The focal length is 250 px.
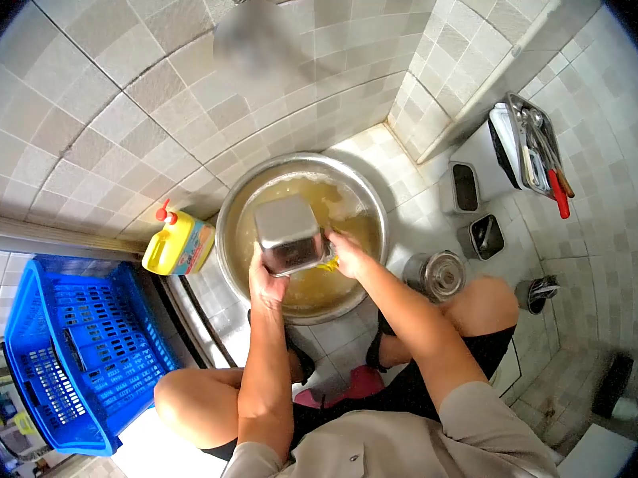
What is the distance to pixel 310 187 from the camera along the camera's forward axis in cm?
70.2

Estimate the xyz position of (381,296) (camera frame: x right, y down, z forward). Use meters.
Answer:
(0.114, 0.105, 0.434)

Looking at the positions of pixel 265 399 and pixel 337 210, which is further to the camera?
pixel 337 210

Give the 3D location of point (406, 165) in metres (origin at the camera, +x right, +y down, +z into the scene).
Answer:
(0.303, -0.258, 0.791)

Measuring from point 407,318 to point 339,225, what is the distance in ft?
1.198

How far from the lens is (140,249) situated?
0.626 metres

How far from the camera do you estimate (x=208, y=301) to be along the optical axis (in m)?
0.738

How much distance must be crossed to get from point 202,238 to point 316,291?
369 mm

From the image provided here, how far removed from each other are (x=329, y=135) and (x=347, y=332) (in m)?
0.620

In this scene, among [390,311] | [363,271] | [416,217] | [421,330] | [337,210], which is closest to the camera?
[421,330]

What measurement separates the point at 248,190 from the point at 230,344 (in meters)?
0.509

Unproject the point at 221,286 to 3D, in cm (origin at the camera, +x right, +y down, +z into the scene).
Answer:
(-31.8, 15.5, 74.8)

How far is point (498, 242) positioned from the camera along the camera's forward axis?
2.176 ft

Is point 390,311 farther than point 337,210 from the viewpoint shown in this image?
No

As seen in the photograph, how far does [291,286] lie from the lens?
693mm

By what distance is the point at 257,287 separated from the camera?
478mm

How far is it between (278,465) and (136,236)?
0.655 metres

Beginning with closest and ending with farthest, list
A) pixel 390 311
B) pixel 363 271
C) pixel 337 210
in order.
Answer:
1. pixel 390 311
2. pixel 363 271
3. pixel 337 210

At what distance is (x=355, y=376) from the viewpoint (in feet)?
2.367

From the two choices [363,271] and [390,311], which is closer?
[390,311]

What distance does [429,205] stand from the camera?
0.781m

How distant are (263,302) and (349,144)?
1.973 feet

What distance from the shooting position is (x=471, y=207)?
65.7 cm
